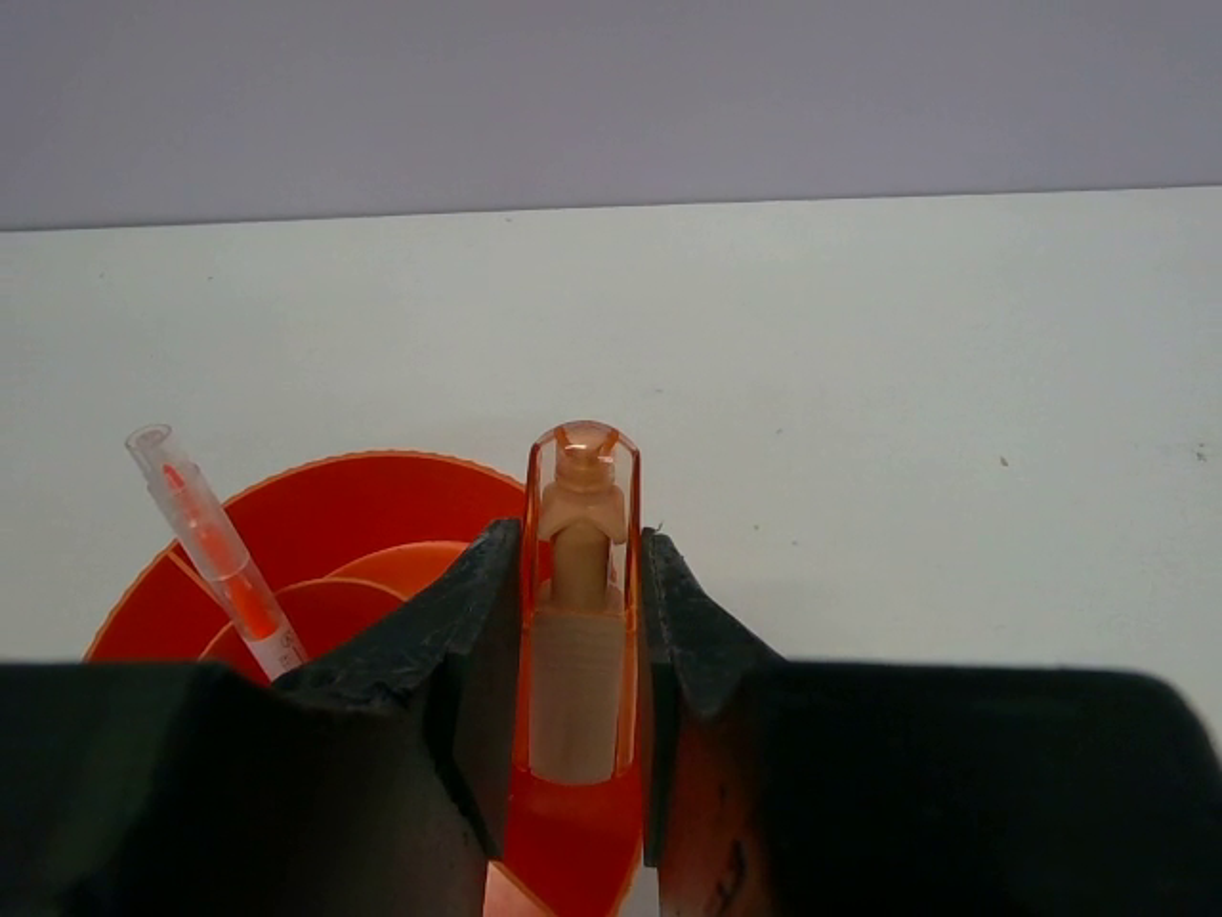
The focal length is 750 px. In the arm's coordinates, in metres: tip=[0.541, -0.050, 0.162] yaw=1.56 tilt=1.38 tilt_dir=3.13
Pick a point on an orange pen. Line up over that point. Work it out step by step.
Orange pen: pixel (207, 547)
Going straight down, the gripper lands at: (580, 549)
Error right in the image ≈ -0.078 m
Error up in the image ≈ 0.002 m
Image right, in the arm's axes = (cos(yaw), sin(yaw)) = (cos(1.56), sin(1.56)) = (0.011, 1.000)
Image up, in the arm's axes = (-sin(yaw), cos(yaw)) = (-1.000, 0.011)
Move = error right × image right + error up × image up = -0.078 × (0.011, 1.000) + 0.002 × (-1.000, 0.011) = (-0.003, -0.078) m
Goal = tip + move = (0.541, -0.050) + (-0.003, -0.078) = (0.538, -0.128) m
Distance to move = √((-0.003)² + (-0.078)²) = 0.078 m
Lined up before moving (within 0.02 m)? 0.078 ≥ 0.02, so no
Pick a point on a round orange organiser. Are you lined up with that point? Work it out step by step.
Round orange organiser: pixel (382, 516)
Going straight down, the gripper lands at: (580, 549)
Error right in the image ≈ -0.068 m
Error up in the image ≈ 0.043 m
Image right, in the arm's axes = (cos(yaw), sin(yaw)) = (cos(1.56), sin(1.56)) = (0.011, 1.000)
Image up, in the arm's axes = (-sin(yaw), cos(yaw)) = (-1.000, 0.011)
Move = error right × image right + error up × image up = -0.068 × (0.011, 1.000) + 0.043 × (-1.000, 0.011) = (-0.044, -0.068) m
Goal = tip + move = (0.541, -0.050) + (-0.044, -0.068) = (0.497, -0.118) m
Distance to move = √((-0.044)² + (-0.068)²) = 0.081 m
Lined up (within 0.02 m)? 0.081 ≥ 0.02, so no
